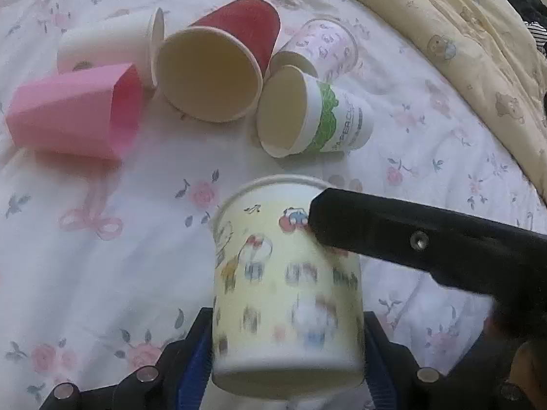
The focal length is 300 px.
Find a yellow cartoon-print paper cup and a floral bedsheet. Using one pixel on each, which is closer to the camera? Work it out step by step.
Yellow cartoon-print paper cup: at (284, 288), depth ≈ 9.0 cm
Floral bedsheet: at (42, 269), depth ≈ 14.4 cm
Comparison: 9.0 < 14.4
Closer: yellow cartoon-print paper cup
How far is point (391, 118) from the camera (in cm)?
31.6
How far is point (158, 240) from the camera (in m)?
0.190
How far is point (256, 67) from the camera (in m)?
0.178
